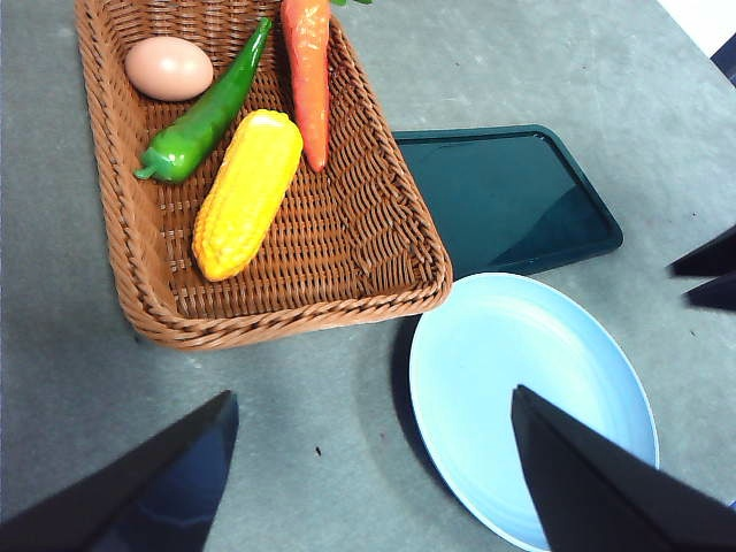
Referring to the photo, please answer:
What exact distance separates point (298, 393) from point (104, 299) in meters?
0.130

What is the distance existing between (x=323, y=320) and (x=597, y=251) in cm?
33.4

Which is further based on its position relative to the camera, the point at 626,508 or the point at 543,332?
the point at 543,332

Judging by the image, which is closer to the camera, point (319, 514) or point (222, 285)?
point (319, 514)

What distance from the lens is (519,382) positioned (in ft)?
1.296

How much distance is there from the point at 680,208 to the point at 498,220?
0.944 feet

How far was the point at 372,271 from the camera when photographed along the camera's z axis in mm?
375

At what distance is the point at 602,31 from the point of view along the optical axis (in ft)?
2.656

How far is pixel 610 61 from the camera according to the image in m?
0.765

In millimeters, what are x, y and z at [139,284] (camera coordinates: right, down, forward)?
(-117, 4, 259)

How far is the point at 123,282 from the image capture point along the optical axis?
0.848 ft

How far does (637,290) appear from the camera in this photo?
20.19 inches

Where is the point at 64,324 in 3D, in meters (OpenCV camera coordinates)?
(-0.178, 0.027, 0.299)

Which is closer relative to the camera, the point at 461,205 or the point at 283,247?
the point at 283,247

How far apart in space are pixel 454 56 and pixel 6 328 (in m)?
0.519

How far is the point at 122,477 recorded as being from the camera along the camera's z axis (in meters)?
0.083

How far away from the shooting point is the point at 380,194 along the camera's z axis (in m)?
0.382

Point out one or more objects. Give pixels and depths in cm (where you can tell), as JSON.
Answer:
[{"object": "wicker basket", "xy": [289, 323], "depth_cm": 27.8}, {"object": "corn", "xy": [247, 190], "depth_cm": 32.3}, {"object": "pinkish egg", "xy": [168, 68], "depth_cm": 36.8}, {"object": "carrot", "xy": [308, 69], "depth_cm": 40.3}, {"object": "plate", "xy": [518, 381]}, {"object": "green pepper", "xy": [208, 115], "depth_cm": 36.5}]
